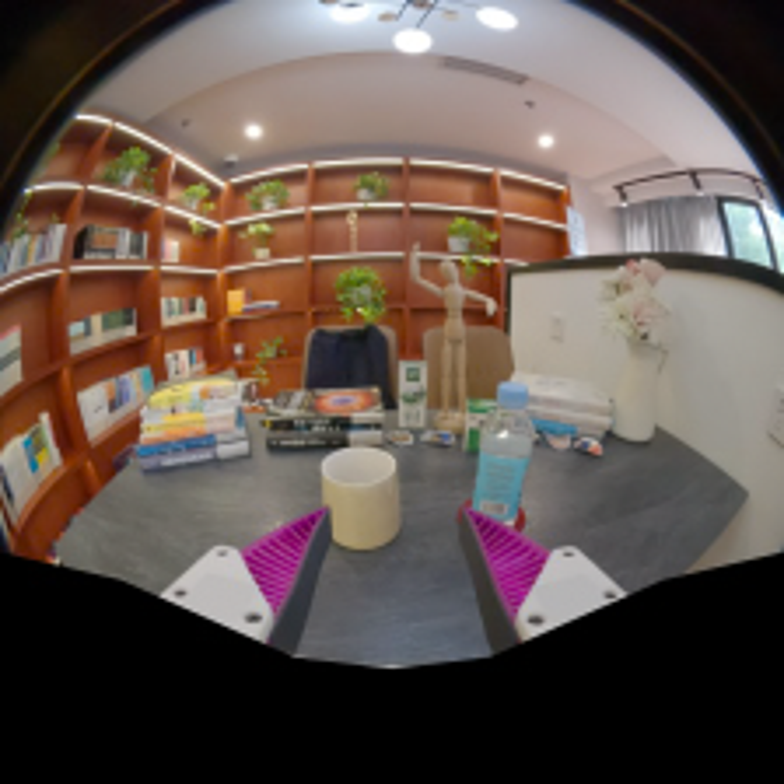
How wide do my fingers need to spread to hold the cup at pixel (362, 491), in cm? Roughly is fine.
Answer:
7
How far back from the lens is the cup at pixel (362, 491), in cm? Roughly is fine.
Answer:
28
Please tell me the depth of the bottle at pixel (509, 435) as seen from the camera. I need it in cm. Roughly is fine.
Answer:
27
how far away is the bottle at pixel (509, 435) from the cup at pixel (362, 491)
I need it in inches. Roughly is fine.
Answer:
6
